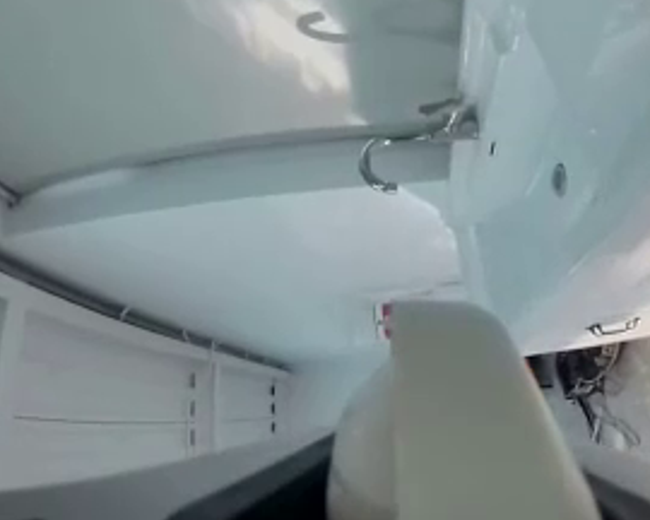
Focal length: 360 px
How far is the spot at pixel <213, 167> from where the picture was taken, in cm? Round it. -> The spot at pixel <213, 167> sits about 118 cm away.
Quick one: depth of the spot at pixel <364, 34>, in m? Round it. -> 0.73 m, roughly.
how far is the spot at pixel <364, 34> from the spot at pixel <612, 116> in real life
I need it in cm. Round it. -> That's roughly 66 cm.
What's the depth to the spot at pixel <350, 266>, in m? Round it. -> Somewhere near 1.62 m.
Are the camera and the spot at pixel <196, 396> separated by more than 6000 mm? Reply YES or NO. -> NO
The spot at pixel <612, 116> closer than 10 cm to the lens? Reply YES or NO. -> NO
